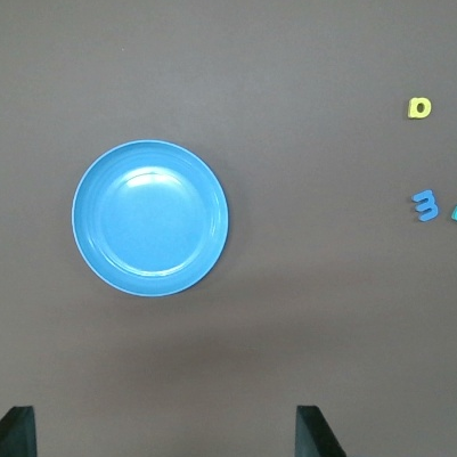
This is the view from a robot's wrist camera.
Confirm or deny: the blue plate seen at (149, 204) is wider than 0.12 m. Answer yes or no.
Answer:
Yes
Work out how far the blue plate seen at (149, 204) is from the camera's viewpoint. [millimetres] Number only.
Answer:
571
